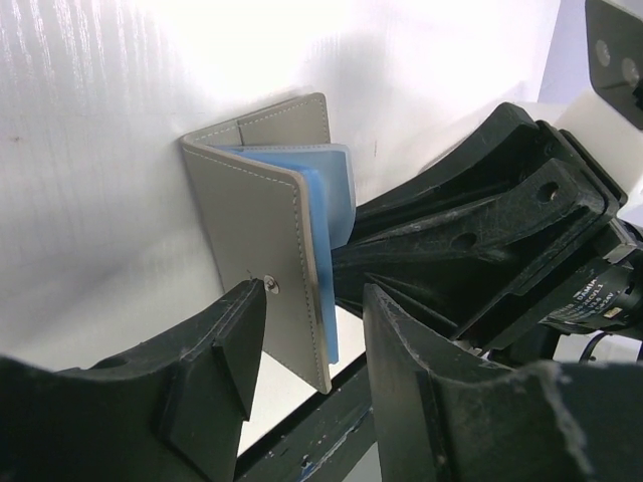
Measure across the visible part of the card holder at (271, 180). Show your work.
Actual size ~ 12.0 cm
Opposite edges: (251, 113), (332, 361)
Apparent size = sqrt((332 - 251)**2 + (361 - 113)**2) = 261 px
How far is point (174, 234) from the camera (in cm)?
17.4
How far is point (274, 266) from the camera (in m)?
0.156
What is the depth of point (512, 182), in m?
0.175
